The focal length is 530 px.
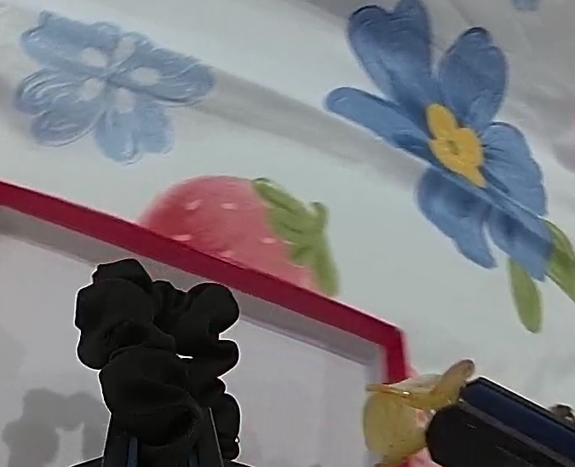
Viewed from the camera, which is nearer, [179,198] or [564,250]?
[179,198]

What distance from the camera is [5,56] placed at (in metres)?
0.245

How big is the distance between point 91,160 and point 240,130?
0.094m

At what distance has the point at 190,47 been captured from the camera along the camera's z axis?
1.031ft

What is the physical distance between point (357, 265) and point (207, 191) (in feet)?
0.308

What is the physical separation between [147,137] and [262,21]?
15.0cm

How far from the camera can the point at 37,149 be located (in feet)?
0.817

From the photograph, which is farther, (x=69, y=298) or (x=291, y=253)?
(x=291, y=253)

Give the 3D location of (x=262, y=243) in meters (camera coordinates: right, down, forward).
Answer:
(-0.013, 0.005, 0.276)

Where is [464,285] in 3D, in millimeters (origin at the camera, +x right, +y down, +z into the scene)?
(122, 32, 345)

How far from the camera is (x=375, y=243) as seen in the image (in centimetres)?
31.8

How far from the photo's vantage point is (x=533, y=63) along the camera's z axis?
510mm

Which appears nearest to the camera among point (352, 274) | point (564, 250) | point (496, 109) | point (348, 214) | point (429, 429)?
point (429, 429)

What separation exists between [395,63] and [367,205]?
176mm

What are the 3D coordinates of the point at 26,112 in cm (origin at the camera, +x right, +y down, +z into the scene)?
(-13.4, -6.8, 24.9)

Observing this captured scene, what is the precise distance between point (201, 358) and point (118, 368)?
0.081 ft

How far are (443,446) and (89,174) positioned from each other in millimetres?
211

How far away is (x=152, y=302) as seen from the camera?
0.427 feet

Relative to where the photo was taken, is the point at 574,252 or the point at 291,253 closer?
the point at 291,253

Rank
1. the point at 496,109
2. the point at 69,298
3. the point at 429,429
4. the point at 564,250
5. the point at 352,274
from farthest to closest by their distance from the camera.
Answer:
the point at 496,109, the point at 564,250, the point at 352,274, the point at 69,298, the point at 429,429

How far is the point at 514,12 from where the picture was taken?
473 mm

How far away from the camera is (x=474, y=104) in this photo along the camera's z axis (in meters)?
0.495

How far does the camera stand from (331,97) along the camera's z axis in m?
0.388
